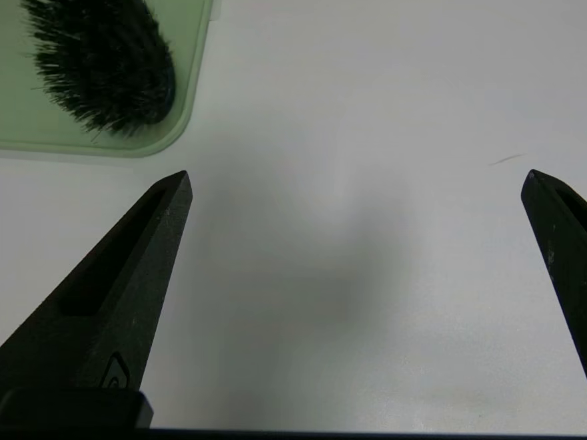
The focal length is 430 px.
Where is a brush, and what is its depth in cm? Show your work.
Position in the image: (102, 59)
Endpoints: (33, 58), (156, 21)
Apparent size = √((156 − 33)² + (58 − 21)²) = 128 px
Physical size ≈ 6.4 cm
Depth = focal length × physical size / apparent size = 430 × 6.4 / 128 = 21.5 cm
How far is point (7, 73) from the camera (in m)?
0.29
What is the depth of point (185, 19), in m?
0.30
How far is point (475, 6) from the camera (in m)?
0.30
